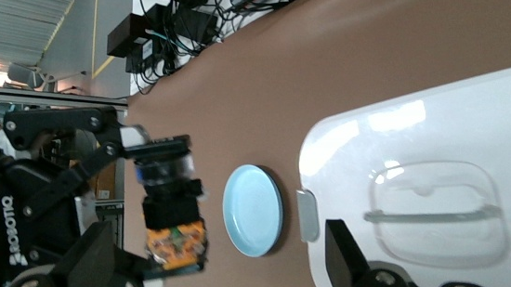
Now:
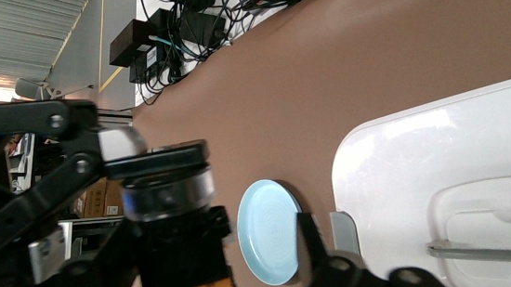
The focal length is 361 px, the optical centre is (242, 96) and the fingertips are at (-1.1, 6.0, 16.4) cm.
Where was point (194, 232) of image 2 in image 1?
[180, 193]
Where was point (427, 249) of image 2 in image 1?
[365, 216]
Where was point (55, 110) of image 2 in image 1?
[93, 114]
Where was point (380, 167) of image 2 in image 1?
[337, 154]
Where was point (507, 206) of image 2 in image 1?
[422, 184]
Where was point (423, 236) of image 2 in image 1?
[364, 207]
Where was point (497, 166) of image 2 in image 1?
[420, 154]
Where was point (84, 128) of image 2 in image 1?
[110, 125]
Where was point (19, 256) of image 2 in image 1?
[69, 205]
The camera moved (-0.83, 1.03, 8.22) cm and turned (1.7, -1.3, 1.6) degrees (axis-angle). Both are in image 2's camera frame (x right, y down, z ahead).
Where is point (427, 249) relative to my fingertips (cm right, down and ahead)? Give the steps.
In image 1: (365, 216)
Lens distortion: small
With the camera's turn undone = (365, 216) rotated by (-1.7, 1.3, -1.6) degrees = (379, 225)
Parallax in x = 379 - 427 = -48 px
Pixels from centre = 379 - 242 = 137 px
Depth = (focal length × move right - pixels from centre × move ahead) / parallax = (361 × (-0.83) - 137 × 8.22) / (-48) = (-299.63 - 1126.14) / (-48) = -1425.77 / (-48) = 29.7 cm
Right of the camera ≈ 15.4 cm
Down from the camera ≈ 12.8 cm
From the fingertips = (right, down, depth) - fingertips = (15.4, 12.8, 29.7) - (-1.1, 6.0, 16.4) = (16.5, 6.8, 13.3) cm
Between the fingers? no
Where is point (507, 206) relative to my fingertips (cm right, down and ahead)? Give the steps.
In image 1: (422, 184)
Lens distortion: small
With the camera's turn undone = (422, 184) rotated by (-1.7, 1.3, -1.6) degrees = (436, 191)
Parallax in x = 436 - 507 = -71 px
Pixels from centre = 436 - 242 = 194 px
Depth = (focal length × move right - pixels from centre × move ahead) / parallax = (361 × (-0.83) - 194 × 8.22) / (-71) = (-299.63 - 1594.68) / (-71) = -1894.31 / (-71) = 26.7 cm
Right of the camera ≈ 19.9 cm
Down from the camera ≈ 8.3 cm
From the fingertips = (right, down, depth) - fingertips = (19.9, 8.3, 26.7) - (-1.1, 6.0, 16.4) = (21.0, 2.3, 10.3) cm
Between the fingers? no
